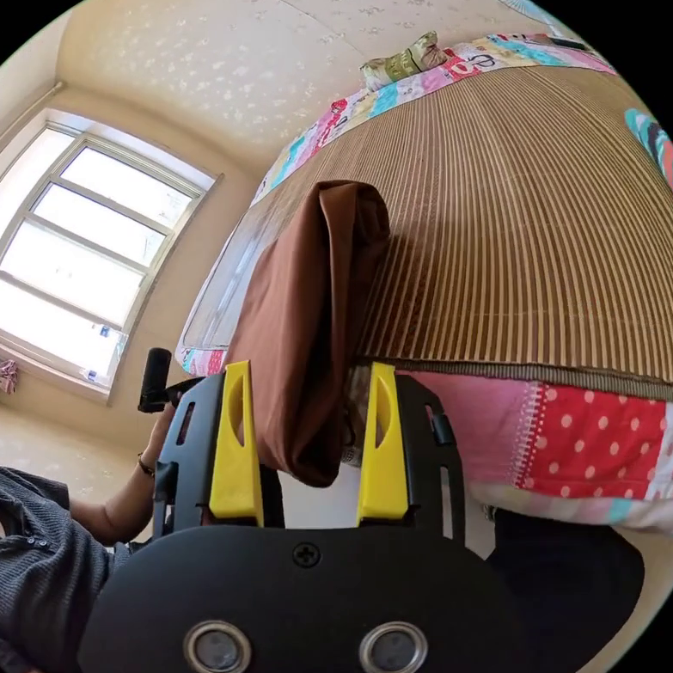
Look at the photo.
From where the picture was taken, the point at <448, 232> is about 21.5 cm away.
As for the point at <511, 409> and the point at <178, 307>, the farther away is the point at <178, 307>.
From the camera's viewpoint, the farther of the point at <485, 195> and the point at <123, 383> is the point at <123, 383>.
From the viewpoint of this photo, the point at <453, 268> is 19.6 cm away.
The camera sees the point at <215, 317> at a depth of 67.9 cm.
